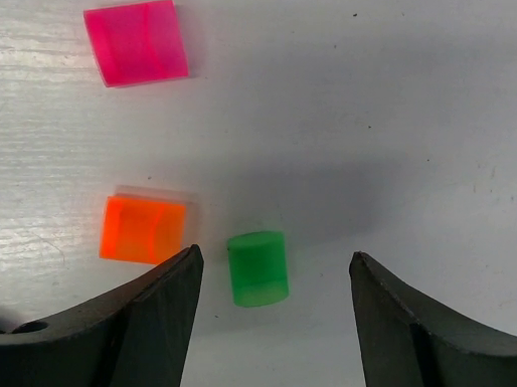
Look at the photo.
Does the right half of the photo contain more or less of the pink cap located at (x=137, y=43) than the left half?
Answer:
Less.
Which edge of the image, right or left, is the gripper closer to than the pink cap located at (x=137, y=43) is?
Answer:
Right.
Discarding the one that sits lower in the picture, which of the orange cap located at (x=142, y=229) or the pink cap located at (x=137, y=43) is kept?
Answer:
The pink cap.
